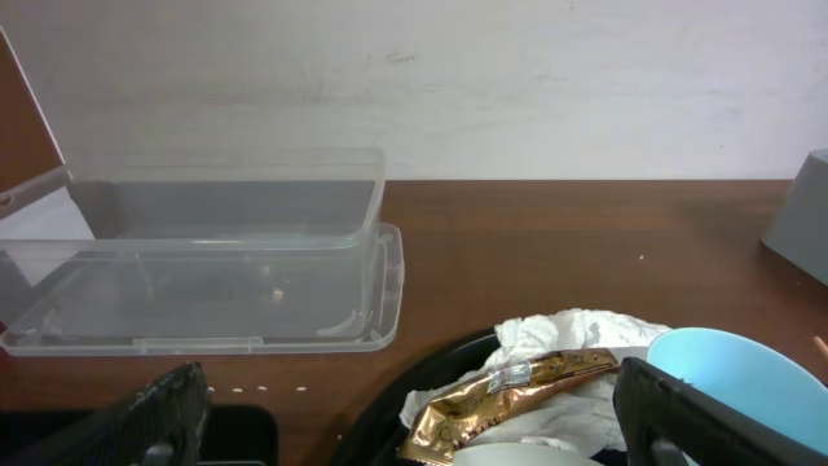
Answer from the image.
### Given the gripper's current pointing direction, how far ahead of the fingertips is the white napkin at pixel [573, 422]? (in cm) Return JSON.
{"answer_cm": 11.2}

### Advance the TCP 6.9cm along its approach direction: would it remain short of the blue bowl at pixel [740, 373]? Return JSON.
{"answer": true}

### sideways + vertical offset from gripper axis to the gold-brown wrapper at pixel [505, 392]
(in cm) Return JSON. Use signs: + is right and up.
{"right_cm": 5.7, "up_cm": -13.3}

### The gripper should point straight at the white napkin at pixel [573, 422]. How far must it move in each in-plane direction? (in cm) Return JSON. Positive means right and up.
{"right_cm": 10.0, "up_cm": -14.8}

### To get my fingers lined up with the blue bowl at pixel [740, 373], which way and how far do I move sideways? (in cm) Return JSON. Count right as positive.
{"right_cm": 17.3}

### How far forward until the jaws are level with the gold-brown wrapper at pixel [505, 392]? (in cm) Return JSON.
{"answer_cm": 12.2}

